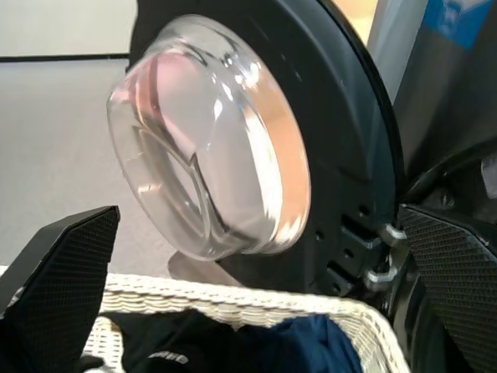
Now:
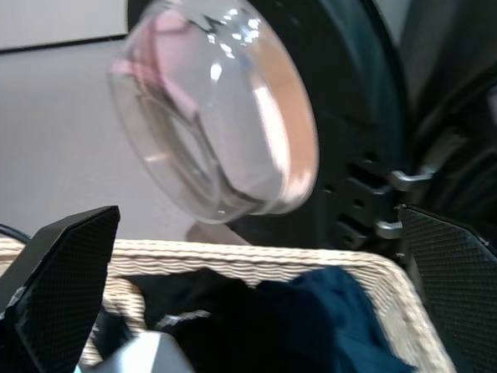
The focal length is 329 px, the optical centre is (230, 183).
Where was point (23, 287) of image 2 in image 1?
on the gripper
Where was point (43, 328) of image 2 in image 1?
on the gripper
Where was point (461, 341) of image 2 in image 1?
on the gripper
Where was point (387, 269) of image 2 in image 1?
[373, 319]
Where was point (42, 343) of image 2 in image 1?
on the gripper
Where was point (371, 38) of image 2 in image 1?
[369, 99]
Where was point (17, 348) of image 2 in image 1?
on the gripper
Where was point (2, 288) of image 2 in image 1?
on the gripper
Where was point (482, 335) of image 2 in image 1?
on the gripper
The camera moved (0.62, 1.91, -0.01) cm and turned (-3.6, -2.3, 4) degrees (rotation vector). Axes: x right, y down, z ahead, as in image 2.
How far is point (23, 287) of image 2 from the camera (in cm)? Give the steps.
Same point in image 1: it moves with the camera, so can't triangulate
Estimated depth ≈ 6.2 cm
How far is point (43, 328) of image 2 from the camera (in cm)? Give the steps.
Same point in image 1: it moves with the camera, so can't triangulate
Estimated depth ≈ 6.6 cm
